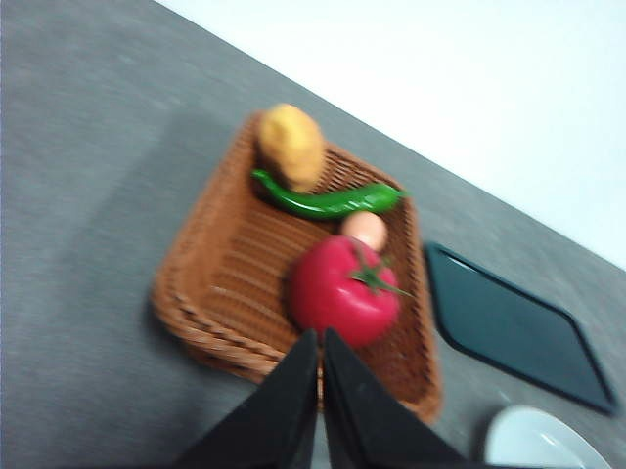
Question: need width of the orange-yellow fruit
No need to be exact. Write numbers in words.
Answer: eight centimetres

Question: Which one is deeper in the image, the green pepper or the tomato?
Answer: the green pepper

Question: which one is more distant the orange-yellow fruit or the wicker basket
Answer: the orange-yellow fruit

